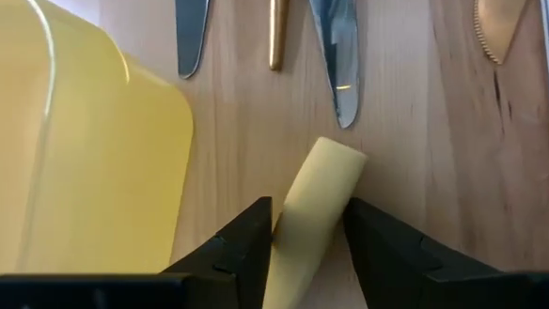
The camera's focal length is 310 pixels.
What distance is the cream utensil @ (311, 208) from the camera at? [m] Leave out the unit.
0.093
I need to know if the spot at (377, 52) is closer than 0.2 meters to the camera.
yes
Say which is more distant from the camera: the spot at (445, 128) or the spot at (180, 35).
spot at (180, 35)
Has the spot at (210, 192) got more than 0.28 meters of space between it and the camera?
no
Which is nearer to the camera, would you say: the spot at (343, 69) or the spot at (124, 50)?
spot at (343, 69)
